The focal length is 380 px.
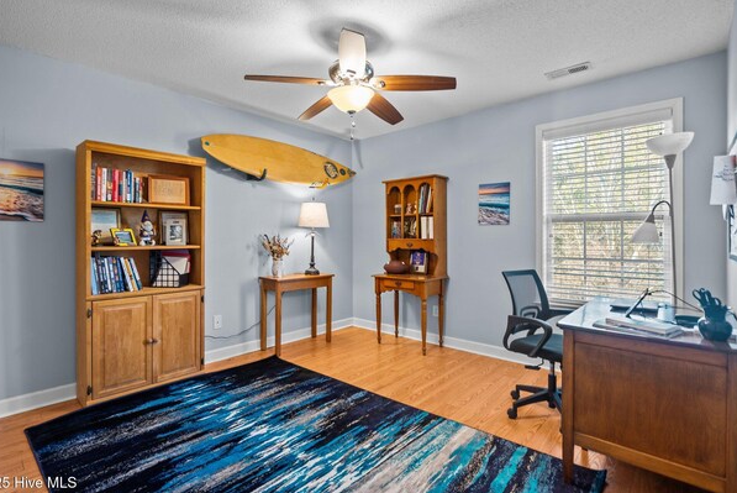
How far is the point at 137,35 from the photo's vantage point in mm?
2409

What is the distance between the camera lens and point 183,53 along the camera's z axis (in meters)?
2.66

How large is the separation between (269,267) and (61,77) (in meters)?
2.36

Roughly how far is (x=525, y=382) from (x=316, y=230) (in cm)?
274

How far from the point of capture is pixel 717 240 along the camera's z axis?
8.90ft

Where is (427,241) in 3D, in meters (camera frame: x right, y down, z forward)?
(0.62, -0.05, 4.08)

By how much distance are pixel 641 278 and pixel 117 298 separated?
3.97 metres

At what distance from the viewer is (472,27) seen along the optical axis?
7.73ft

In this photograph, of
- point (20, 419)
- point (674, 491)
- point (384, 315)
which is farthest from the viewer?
point (384, 315)

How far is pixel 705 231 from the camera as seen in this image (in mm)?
2749

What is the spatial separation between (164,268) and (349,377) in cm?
180

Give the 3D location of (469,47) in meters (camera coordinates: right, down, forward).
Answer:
(0.68, -1.35, 2.60)

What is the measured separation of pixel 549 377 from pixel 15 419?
11.8 ft

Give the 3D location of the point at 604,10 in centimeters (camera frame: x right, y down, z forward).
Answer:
(134, -135, 221)

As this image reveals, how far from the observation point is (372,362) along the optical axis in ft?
12.0

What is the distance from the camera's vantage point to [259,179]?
394 centimetres

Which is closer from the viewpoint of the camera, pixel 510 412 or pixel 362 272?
pixel 510 412

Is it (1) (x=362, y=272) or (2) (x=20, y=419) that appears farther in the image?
(1) (x=362, y=272)

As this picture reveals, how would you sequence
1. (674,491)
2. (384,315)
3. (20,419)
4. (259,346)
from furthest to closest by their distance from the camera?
(384,315) → (259,346) → (20,419) → (674,491)

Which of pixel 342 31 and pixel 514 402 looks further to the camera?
pixel 514 402

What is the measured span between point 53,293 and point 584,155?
432 centimetres

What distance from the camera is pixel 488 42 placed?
254 cm

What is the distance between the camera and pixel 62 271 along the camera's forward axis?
9.14ft
